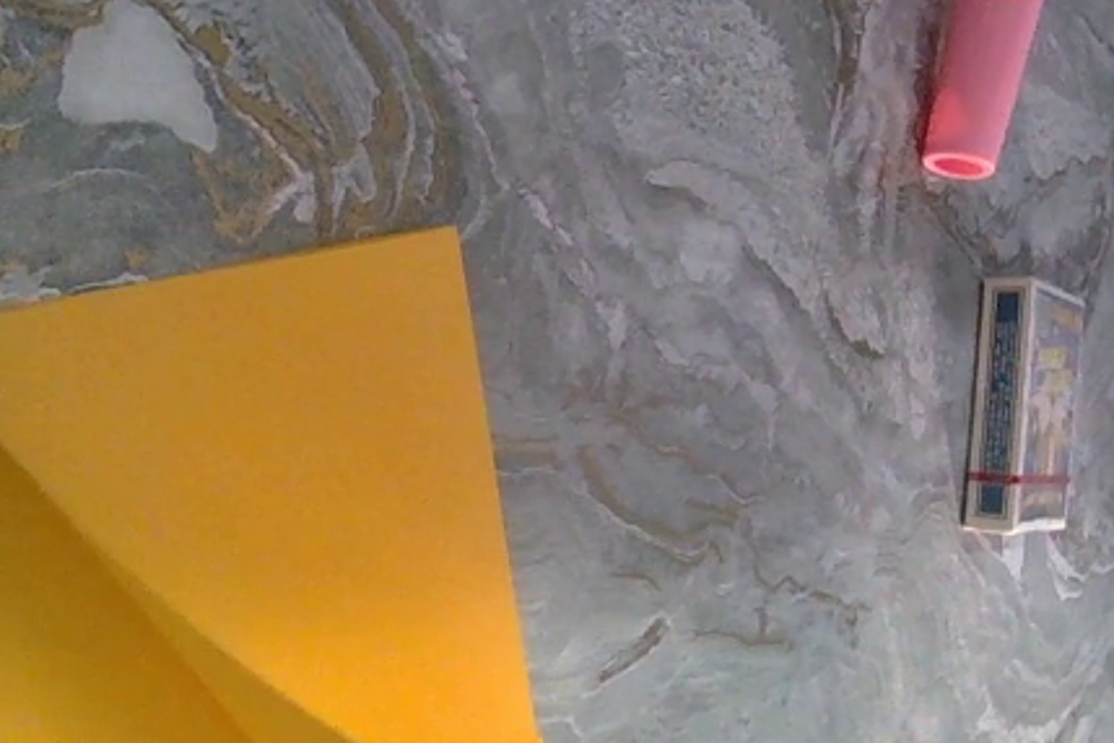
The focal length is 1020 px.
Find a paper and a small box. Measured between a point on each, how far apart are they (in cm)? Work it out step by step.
Paper: pixel (159, 539), depth ≈ 14.2 cm
Small box: pixel (1032, 323), depth ≈ 35.0 cm
Difference in the image plane ≈ 21.8 cm
Depth difference = 35.0 − 14.2 = 20.8 cm
Total distance = √(difference in the image plane² + depth difference²) = √(21.8² + 20.8²) = 30.1 cm
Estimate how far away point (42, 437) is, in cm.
13.0
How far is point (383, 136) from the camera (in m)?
0.167
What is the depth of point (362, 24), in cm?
16.2
